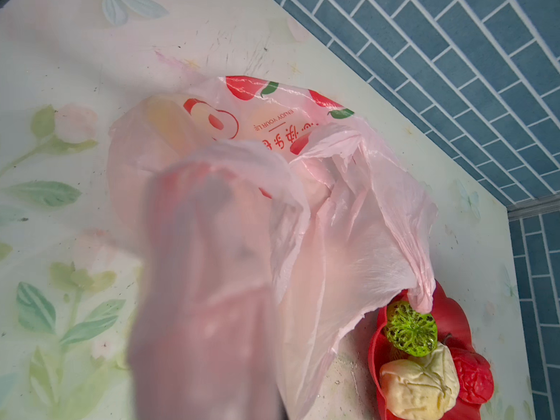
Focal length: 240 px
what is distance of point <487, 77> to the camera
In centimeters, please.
Point <487, 77> has a depth from the camera of 57.4 cm.
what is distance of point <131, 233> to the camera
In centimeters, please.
Point <131, 233> has a depth from the camera of 24.6 cm.
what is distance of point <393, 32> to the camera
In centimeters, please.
Point <393, 32> has a depth from the camera of 53.6 cm.
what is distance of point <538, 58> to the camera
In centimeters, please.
Point <538, 58> has a depth from the camera of 53.3 cm.
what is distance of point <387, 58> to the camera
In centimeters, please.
Point <387, 58> has a depth from the camera of 57.5 cm.
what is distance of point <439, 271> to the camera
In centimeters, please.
Point <439, 271> has a depth from the camera of 53.4 cm.
